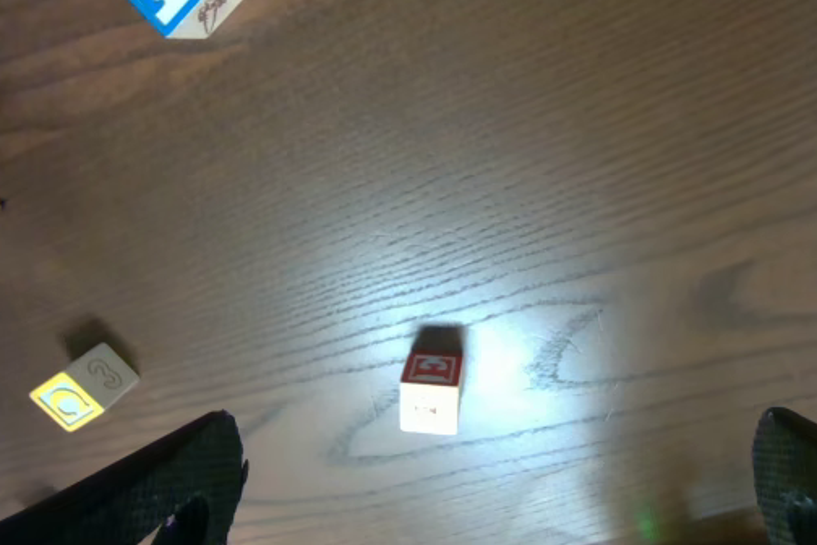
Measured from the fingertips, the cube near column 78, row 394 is 11.3 inches away.
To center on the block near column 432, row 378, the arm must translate left.
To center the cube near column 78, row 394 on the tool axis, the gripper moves 8.6 inches to the left and 4.3 inches down.
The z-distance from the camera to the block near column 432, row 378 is 10.6 inches.
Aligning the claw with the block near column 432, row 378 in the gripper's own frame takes 1.2 inches to the left and 3.8 inches down.
